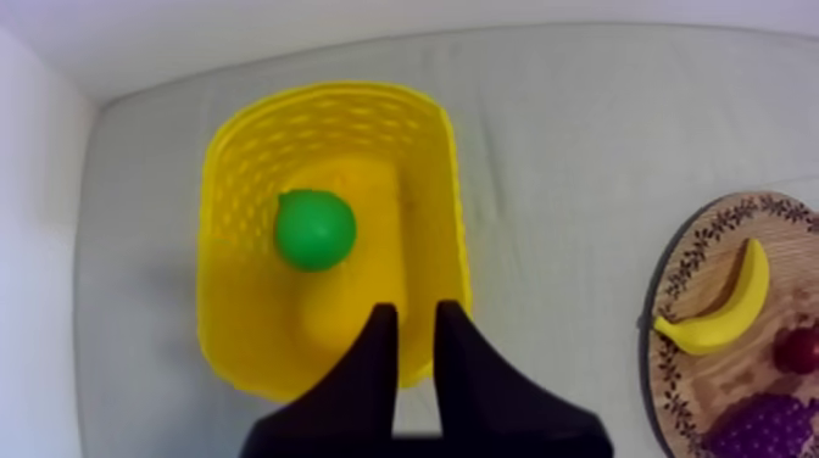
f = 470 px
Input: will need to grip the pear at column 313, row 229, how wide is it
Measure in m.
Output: 0.065
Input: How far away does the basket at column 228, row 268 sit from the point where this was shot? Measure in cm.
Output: 34.1
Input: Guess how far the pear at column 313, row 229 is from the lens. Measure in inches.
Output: 14.5
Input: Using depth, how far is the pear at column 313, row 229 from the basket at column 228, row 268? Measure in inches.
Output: 2.9
